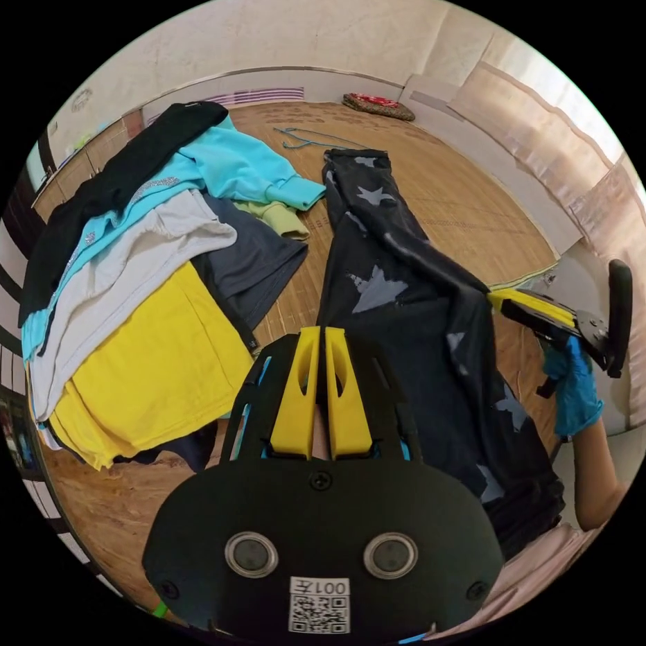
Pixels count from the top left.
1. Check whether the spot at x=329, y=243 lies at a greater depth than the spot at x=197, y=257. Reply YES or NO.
YES
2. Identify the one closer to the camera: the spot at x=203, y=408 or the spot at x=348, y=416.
spot at x=348, y=416
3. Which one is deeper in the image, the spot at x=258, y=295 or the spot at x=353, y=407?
spot at x=258, y=295
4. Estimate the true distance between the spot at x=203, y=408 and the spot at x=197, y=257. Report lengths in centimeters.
15.9
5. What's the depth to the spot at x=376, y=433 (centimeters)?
6.2
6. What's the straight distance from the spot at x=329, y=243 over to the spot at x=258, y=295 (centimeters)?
12.6
